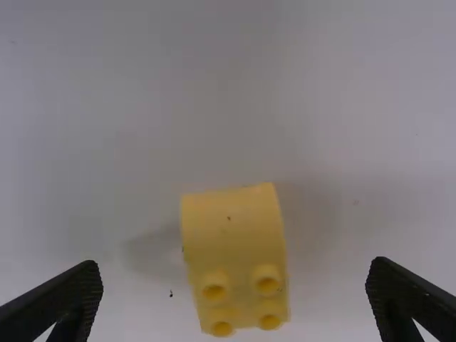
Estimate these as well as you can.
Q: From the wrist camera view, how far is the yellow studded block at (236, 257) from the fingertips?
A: 1.3 cm.
